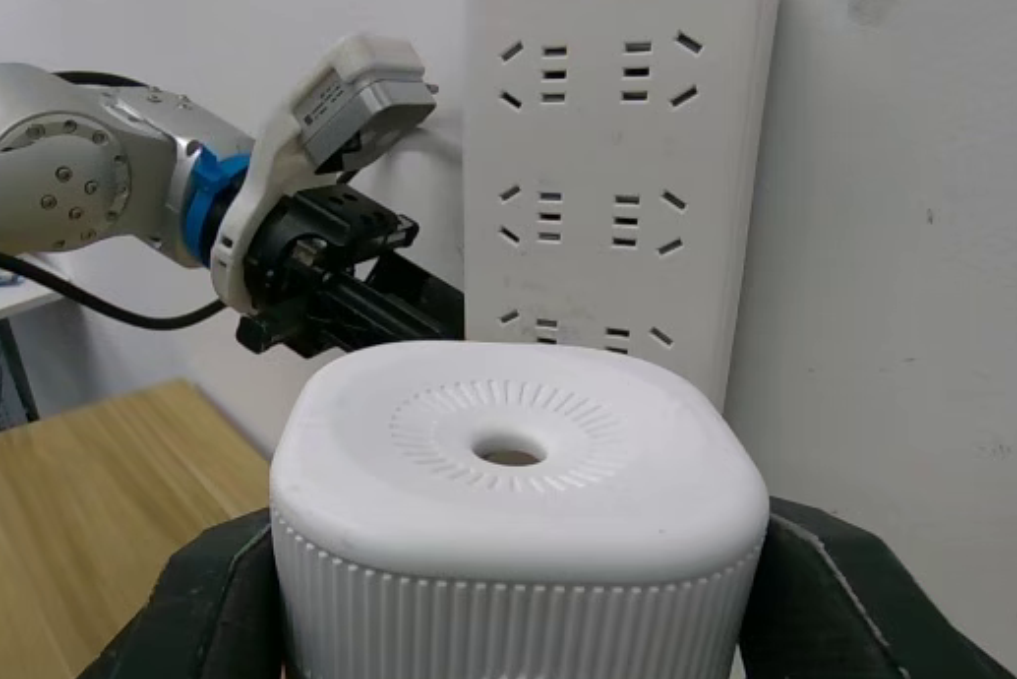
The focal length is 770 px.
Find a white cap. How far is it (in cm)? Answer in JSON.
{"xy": [520, 528], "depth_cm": 7.1}
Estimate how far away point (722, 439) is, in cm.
9.3
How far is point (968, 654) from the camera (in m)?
0.063
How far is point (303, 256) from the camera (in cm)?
27.2
